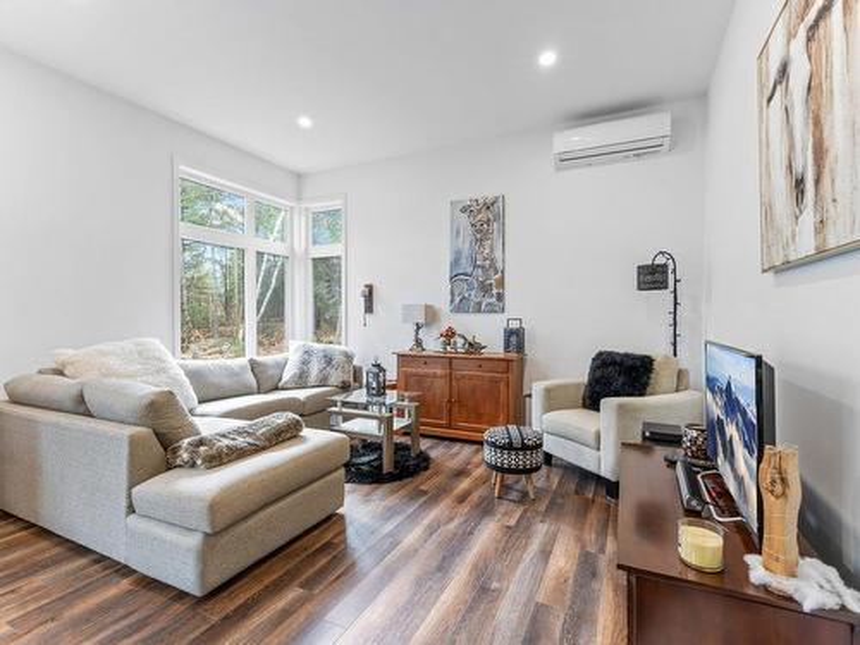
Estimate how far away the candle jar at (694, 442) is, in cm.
191.1
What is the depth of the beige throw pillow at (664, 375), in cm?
317.6
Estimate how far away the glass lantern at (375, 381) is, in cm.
362.3
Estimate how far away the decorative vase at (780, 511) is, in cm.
99.4
